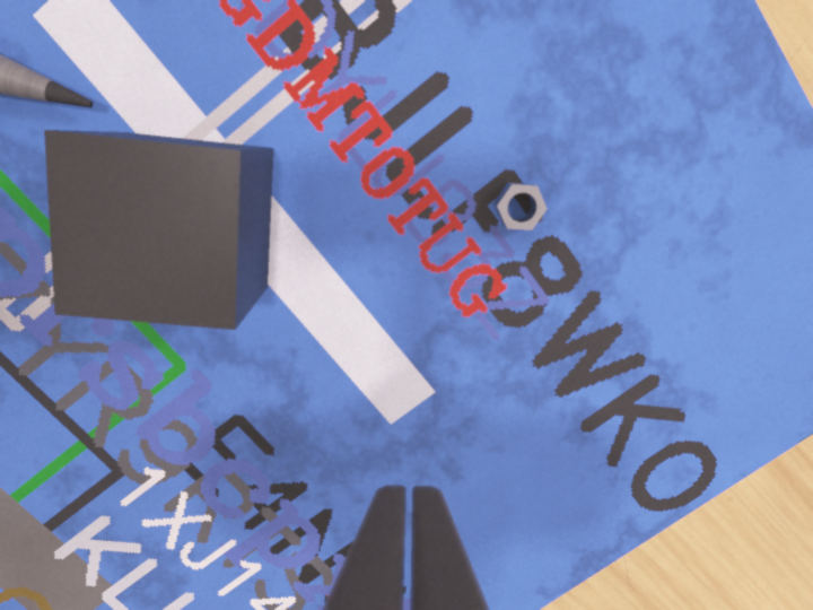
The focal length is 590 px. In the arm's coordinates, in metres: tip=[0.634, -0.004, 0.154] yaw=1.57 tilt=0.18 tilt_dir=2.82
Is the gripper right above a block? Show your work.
Block: pixel (157, 227)
Going straight down, the gripper lands at: (396, 336)
Error right in the picture ≈ -0.056 m
Error up in the picture ≈ 0.040 m
Picture right, in the arm's axes = (cos(yaw), sin(yaw)) = (cos(1.57), sin(1.57)) = (0.001, 1.000)
Picture up, in the arm's axes = (-sin(yaw), cos(yaw)) = (-1.000, 0.001)
Move = error right × picture right + error up × picture up = -0.056 × (0.001, 1.000) + 0.040 × (-1.000, 0.001) = (-0.040, -0.056) m
New position = tip + move = (0.634, -0.004) + (-0.040, -0.056) = (0.594, -0.060) m
Length of the move = √((-0.040)² + (-0.056)²) = 0.069 m
Lined up (within 0.02 m)? 0.069 ≥ 0.02, so no
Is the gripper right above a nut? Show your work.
Nut: pixel (533, 212)
Going straight down, the gripper lands at: (396, 336)
Error right in the picture ≈ 0.040 m
Error up in the picture ≈ 0.040 m
Picture right, in the arm's axes = (cos(yaw), sin(yaw)) = (cos(1.57), sin(1.57)) = (0.001, 1.000)
Picture up, in the arm's axes = (-sin(yaw), cos(yaw)) = (-1.000, 0.001)
Move = error right × picture right + error up × picture up = 0.040 × (0.001, 1.000) + 0.040 × (-1.000, 0.001) = (-0.040, 0.040) m
New position = tip + move = (0.634, -0.004) + (-0.040, 0.040) = (0.594, 0.036) m
Length of the move = √((-0.040)² + 0.040²) = 0.057 m
Lined up (within 0.02 m)? 0.057 ≥ 0.02, so no
